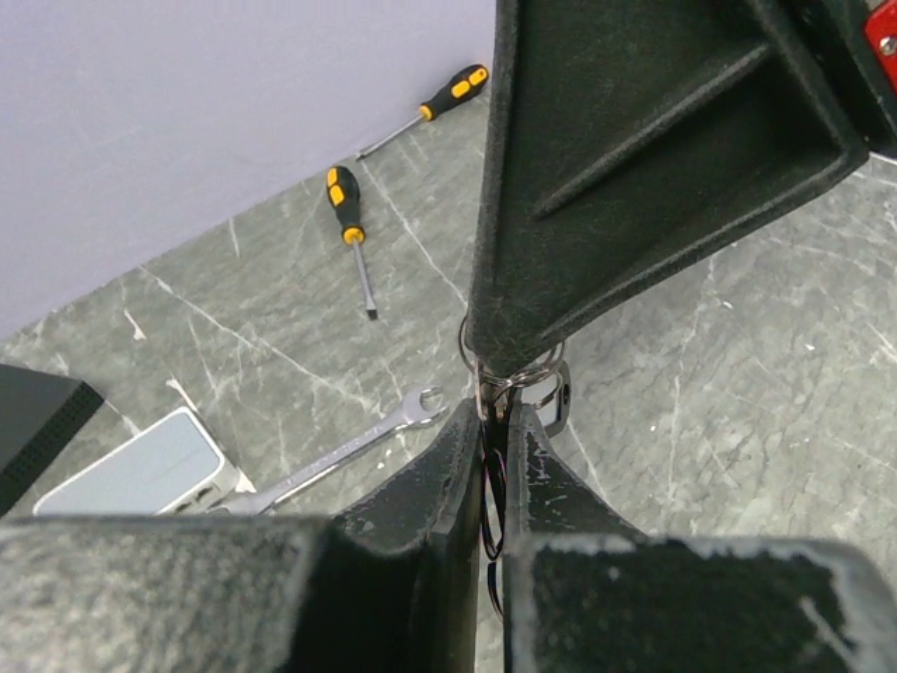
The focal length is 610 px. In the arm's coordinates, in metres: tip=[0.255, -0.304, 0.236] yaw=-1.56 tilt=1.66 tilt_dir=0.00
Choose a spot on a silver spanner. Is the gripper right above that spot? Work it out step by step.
Silver spanner: pixel (274, 494)
Going straight down, the gripper lands at: (502, 411)
Gap right in the picture ≈ -0.172 m
Gap up in the picture ≈ 0.108 m (measured parallel to the ground, though from here the point appears below the landing spot)
Picture right, in the arm's axes = (cos(yaw), sin(yaw)) = (cos(-1.56), sin(-1.56)) = (0.011, -1.000)
Picture up, in the arm's axes = (-sin(yaw), cos(yaw)) = (1.000, 0.011)
Move = gap right × picture right + gap up × picture up = -0.172 × (0.011, -1.000) + 0.108 × (1.000, 0.011) = (0.106, 0.173) m
Target = tip + move = (0.255, -0.304) + (0.106, 0.173) = (0.361, -0.131) m
Length of the move = √(0.106² + 0.173²) = 0.203 m
Lined up (within 0.02 m)? 0.203 ≥ 0.02, so no
